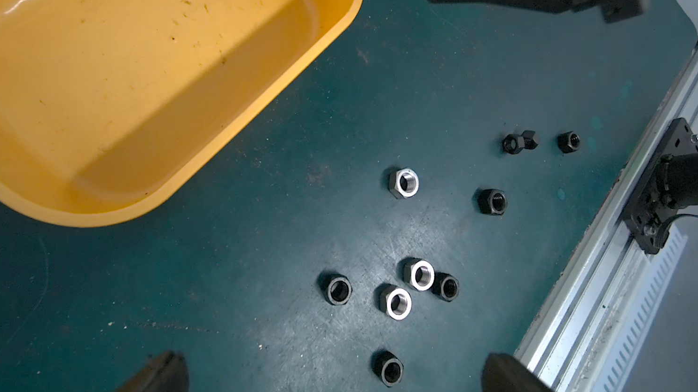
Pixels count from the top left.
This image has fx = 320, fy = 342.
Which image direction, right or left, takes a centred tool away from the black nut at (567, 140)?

left

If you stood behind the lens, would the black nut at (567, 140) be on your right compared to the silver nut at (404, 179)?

yes

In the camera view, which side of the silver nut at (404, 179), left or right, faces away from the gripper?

right

